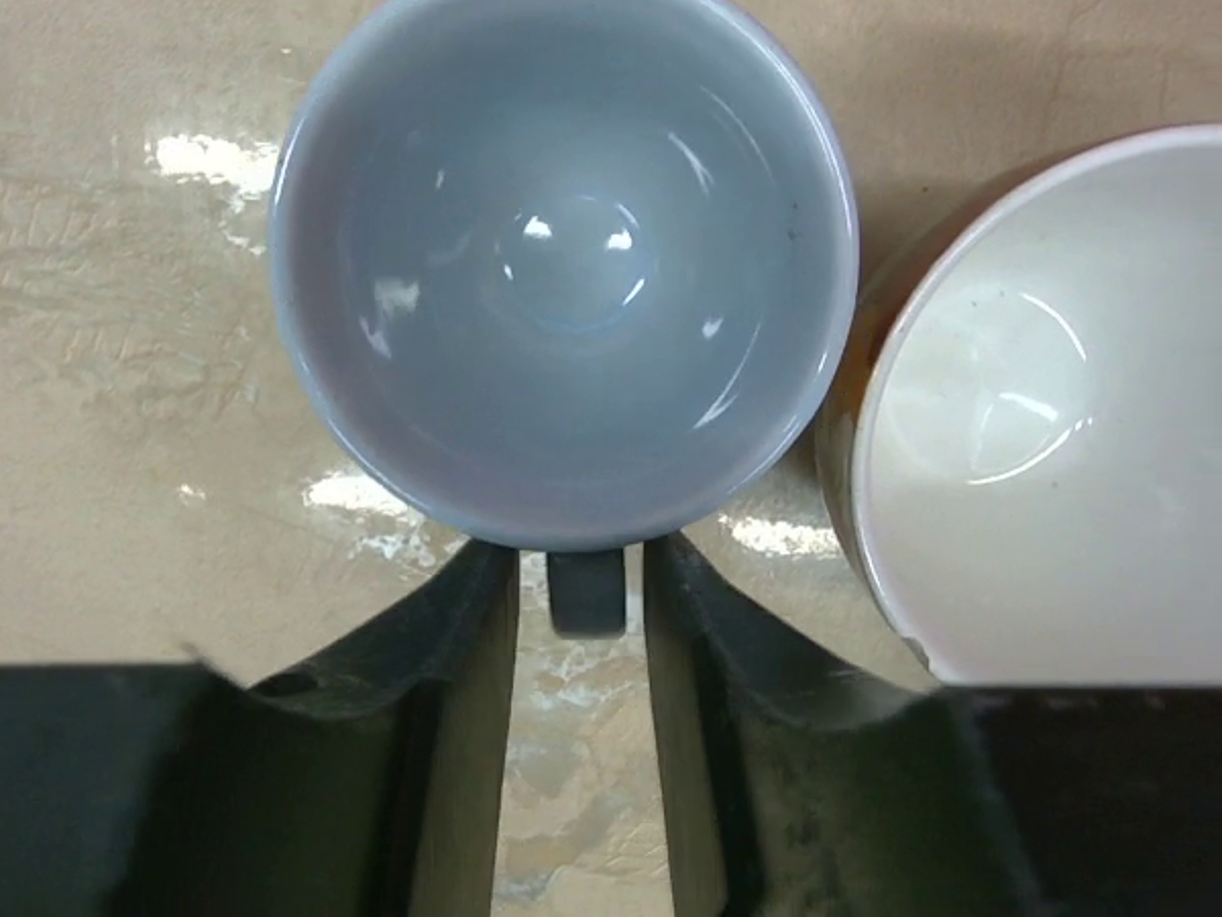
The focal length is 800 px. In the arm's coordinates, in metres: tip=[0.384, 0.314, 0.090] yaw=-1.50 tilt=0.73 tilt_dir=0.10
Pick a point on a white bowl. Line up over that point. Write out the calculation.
White bowl: pixel (1039, 449)
Where the gripper would land: (578, 536)
Gap right in the image ≈ 0.119 m
Gap up in the image ≈ 0.008 m
Image right, in the arm's axes = (cos(yaw), sin(yaw)) = (cos(-1.50), sin(-1.50)) = (0.071, -0.997)
Image up, in the arm's axes = (-sin(yaw), cos(yaw)) = (0.997, 0.071)
Move = gap right * image right + gap up * image up = 0.119 * (0.071, -0.997) + 0.008 * (0.997, 0.071) = (0.016, -0.118) m
New position = tip + move = (0.384, 0.314) + (0.016, -0.118) = (0.400, 0.196) m
Distance to move = sqrt(0.016^2 + (-0.118)^2) = 0.119 m
Lined up before the move (within 0.02 m)? 0.119 >= 0.02, so no
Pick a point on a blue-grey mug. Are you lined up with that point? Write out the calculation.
Blue-grey mug: pixel (567, 255)
Where the gripper would land: (578, 536)
Gap right in the image ≈ -0.002 m
Gap up in the image ≈ 0.052 m
Image right, in the arm's axes = (cos(yaw), sin(yaw)) = (cos(-1.50), sin(-1.50)) = (0.071, -0.997)
Image up, in the arm's axes = (-sin(yaw), cos(yaw)) = (0.997, 0.071)
Move = gap right * image right + gap up * image up = -0.002 * (0.071, -0.997) + 0.052 * (0.997, 0.071) = (0.052, 0.006) m
New position = tip + move = (0.384, 0.314) + (0.052, 0.006) = (0.436, 0.320) m
Distance to move = sqrt(0.052^2 + 0.006^2) = 0.052 m
Lined up (within 0.02 m)? 0.052 >= 0.02, so no
